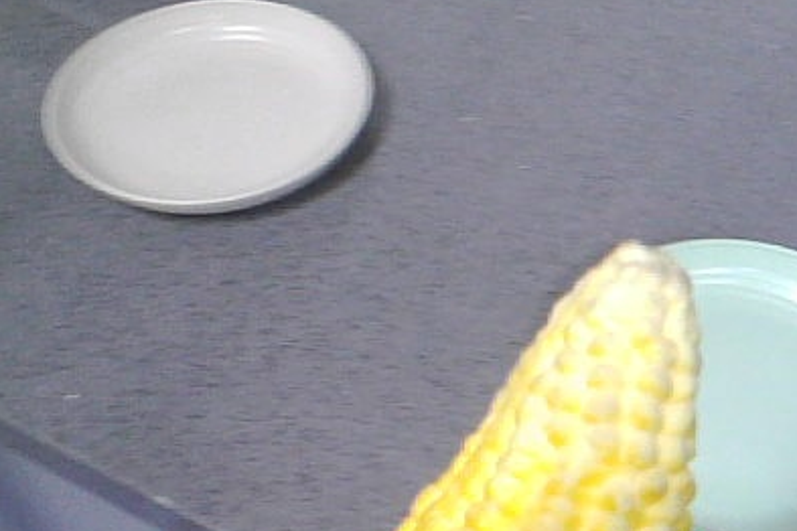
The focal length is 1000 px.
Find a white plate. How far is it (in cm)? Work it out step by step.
Location: (201, 106)
Edge pixels: (43, 105), (370, 105)
Apparent span = 370 - 43 = 327 px
True span ≈ 20.6 cm
Distance = focal length × true span / apparent span = 1000 × 20.6 / 327 = 63.0 cm
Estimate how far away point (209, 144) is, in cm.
64.5
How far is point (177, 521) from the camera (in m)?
0.499
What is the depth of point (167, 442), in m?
0.514
